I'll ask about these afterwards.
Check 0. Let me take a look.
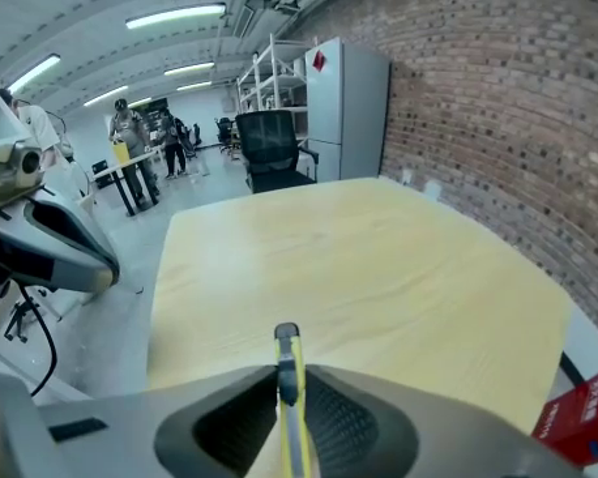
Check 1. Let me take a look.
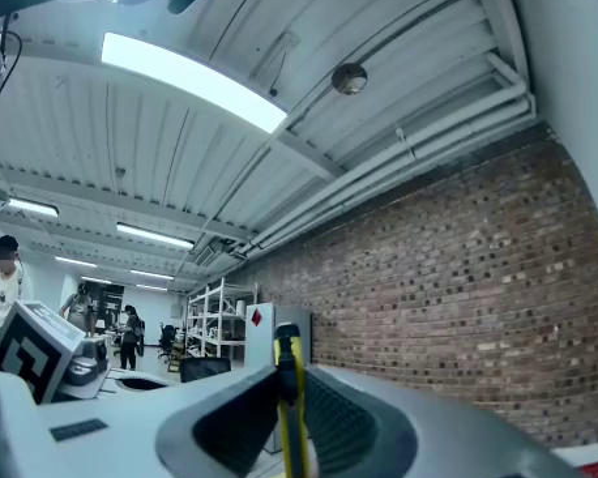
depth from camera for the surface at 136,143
I'd estimate 60.5 in.
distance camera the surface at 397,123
Depth: 60.4 in.
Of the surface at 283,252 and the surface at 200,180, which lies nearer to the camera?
Pretty sure it's the surface at 200,180.
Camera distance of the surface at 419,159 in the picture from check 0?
58.9 in from the camera.
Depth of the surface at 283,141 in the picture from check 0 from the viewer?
The surface at 283,141 in the picture from check 0 sits about 62.8 in away.
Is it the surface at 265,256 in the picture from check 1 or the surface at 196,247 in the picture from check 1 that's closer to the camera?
The surface at 265,256 in the picture from check 1, it seems.
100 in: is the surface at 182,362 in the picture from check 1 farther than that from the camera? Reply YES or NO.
NO
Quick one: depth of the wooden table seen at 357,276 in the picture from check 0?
I'd estimate 9.0 in.
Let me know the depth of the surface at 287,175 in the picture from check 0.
63.0 in, roughly.
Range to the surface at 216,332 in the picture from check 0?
About 6.6 in.
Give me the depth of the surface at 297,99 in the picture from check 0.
Estimated at 119.0 in.
